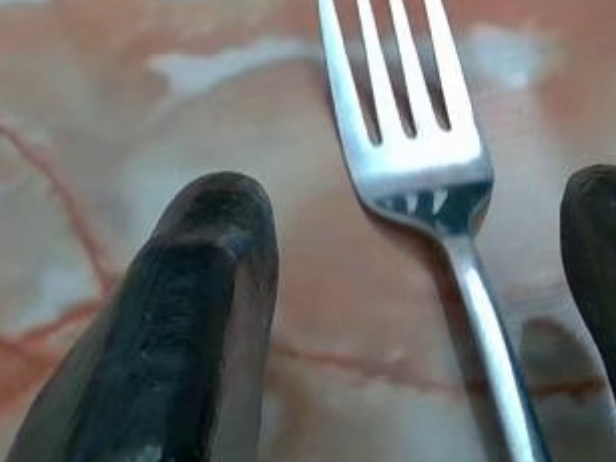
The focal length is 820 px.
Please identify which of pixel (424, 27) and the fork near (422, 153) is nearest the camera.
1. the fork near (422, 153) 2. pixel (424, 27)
1
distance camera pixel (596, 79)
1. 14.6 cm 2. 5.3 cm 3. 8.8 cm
1
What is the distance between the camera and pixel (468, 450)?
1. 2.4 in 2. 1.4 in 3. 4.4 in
3
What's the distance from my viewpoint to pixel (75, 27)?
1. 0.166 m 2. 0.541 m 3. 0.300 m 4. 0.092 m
1
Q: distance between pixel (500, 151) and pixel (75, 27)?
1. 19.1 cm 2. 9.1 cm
2
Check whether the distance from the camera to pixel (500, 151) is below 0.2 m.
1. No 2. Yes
2
